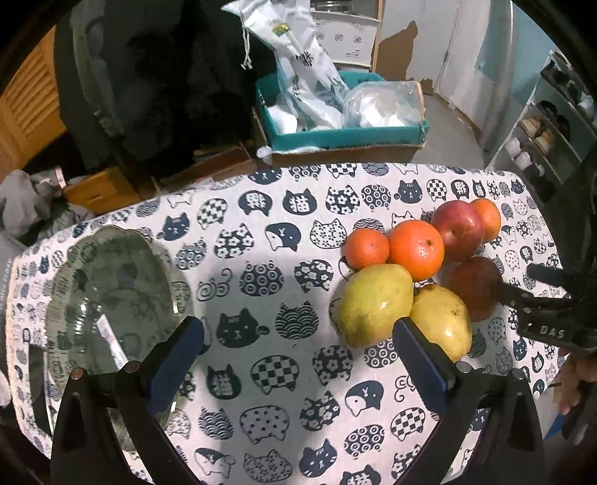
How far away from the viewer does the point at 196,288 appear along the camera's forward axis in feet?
0.698

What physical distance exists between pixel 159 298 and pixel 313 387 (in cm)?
17.9

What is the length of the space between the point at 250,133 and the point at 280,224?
510 mm

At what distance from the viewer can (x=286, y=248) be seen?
0.765 ft

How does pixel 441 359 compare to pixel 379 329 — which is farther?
pixel 379 329

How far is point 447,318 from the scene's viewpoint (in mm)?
158

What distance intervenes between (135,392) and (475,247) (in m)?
0.299

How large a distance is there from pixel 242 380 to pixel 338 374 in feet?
0.279

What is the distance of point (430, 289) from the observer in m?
0.187

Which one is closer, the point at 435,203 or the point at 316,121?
the point at 435,203

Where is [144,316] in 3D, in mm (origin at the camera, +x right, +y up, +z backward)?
(-171, -73, -209)

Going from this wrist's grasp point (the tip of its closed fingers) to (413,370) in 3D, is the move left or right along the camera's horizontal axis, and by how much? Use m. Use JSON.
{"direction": "right", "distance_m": 0.051}

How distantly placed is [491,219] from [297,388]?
0.308m

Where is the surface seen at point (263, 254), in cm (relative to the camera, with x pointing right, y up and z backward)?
(-3.2, -0.2, -21.9)

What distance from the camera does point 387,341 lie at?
205mm

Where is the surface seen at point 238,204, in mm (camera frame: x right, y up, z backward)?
(-63, 51, -240)

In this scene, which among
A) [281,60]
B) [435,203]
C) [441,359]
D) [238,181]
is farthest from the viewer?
[281,60]

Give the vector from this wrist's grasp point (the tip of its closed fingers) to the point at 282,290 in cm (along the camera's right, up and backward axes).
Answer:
(-1.3, -0.1, -7.9)

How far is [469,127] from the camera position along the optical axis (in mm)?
1095

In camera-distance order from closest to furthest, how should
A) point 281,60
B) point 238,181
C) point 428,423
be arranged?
point 428,423, point 238,181, point 281,60

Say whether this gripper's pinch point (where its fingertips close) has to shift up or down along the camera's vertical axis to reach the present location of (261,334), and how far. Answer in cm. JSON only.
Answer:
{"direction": "down", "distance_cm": 3.7}

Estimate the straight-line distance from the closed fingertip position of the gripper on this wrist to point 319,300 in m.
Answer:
0.087

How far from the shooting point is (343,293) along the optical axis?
0.183 metres

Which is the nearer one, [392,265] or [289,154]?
[392,265]

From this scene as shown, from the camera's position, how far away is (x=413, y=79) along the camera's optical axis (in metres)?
1.159

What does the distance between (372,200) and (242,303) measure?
0.190 meters

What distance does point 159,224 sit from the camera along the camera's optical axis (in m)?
0.244
